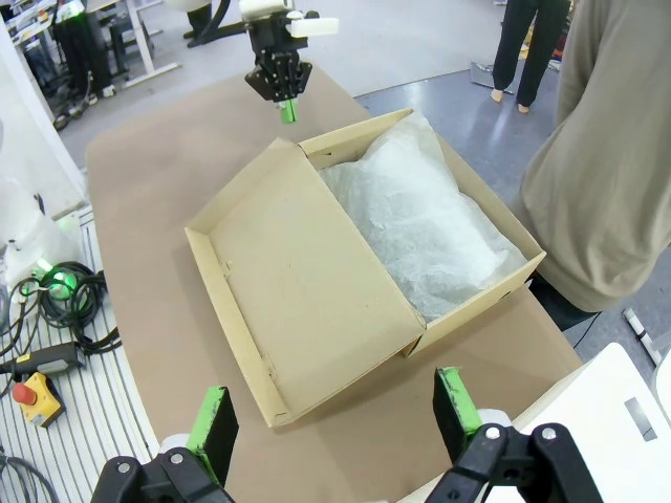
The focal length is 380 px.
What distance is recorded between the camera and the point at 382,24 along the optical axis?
116.06 inches

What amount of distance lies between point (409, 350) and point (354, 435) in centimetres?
13.0

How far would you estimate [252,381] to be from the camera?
451 mm

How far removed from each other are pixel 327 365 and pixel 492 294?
0.228 metres

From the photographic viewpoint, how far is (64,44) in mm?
1825

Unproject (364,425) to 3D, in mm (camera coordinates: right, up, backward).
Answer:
(36, -214, -457)

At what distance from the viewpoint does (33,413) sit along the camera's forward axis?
1.626ft

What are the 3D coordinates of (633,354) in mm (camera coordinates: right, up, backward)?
(1352, -433, -1317)

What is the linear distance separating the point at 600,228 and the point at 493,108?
2.175 metres

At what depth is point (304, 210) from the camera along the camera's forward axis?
1.679ft

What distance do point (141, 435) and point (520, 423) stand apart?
0.590 metres

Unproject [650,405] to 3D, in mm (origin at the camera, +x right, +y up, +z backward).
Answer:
(393, -182, -333)

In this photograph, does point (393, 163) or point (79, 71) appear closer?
point (393, 163)

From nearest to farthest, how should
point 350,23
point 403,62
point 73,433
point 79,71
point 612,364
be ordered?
point 612,364, point 73,433, point 79,71, point 403,62, point 350,23

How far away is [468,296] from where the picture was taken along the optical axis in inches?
18.25

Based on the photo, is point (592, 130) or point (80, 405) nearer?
point (592, 130)

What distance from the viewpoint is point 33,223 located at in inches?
22.90

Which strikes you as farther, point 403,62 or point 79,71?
point 403,62

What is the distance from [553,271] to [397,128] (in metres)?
0.399

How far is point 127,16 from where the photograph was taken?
7.431 ft

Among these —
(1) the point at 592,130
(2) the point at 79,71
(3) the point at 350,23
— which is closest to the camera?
(1) the point at 592,130

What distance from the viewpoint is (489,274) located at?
456mm

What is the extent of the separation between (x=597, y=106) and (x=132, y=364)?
784 mm
